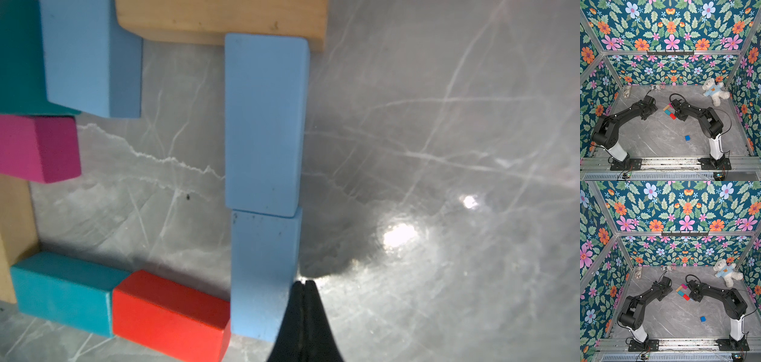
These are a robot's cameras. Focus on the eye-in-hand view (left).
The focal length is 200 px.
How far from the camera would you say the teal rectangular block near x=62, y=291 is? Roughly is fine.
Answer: 11 centimetres.
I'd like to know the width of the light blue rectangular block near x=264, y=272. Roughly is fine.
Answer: 3 centimetres.
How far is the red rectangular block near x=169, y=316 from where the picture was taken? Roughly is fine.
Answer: 10 centimetres.
